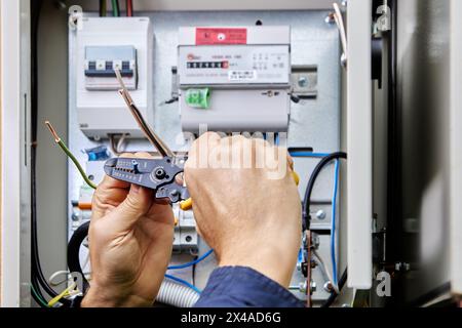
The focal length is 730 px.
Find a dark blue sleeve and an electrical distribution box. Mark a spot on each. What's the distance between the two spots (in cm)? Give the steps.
Dark blue sleeve: pixel (244, 290), depth: about 58.8 cm
Electrical distribution box: pixel (101, 76), depth: about 83.6 cm
Difference across the image: about 25.7 cm
Depth difference = 83.6 - 58.8 = 24.8 cm
Total distance = sqrt(difference across the image^2 + depth difference^2) = sqrt(25.7^2 + 24.8^2) = 35.7 cm
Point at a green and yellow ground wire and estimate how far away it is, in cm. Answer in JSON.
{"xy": [69, 154], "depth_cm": 73.6}
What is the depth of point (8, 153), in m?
0.695
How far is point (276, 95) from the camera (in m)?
0.823
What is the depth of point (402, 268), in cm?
77.8
